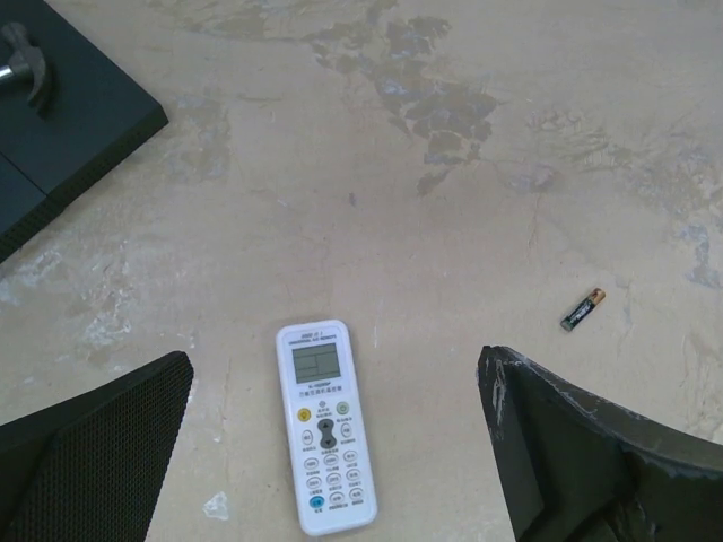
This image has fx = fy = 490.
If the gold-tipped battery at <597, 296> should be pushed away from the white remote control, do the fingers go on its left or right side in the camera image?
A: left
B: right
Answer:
A
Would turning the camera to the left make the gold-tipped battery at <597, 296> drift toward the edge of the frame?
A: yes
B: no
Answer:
A
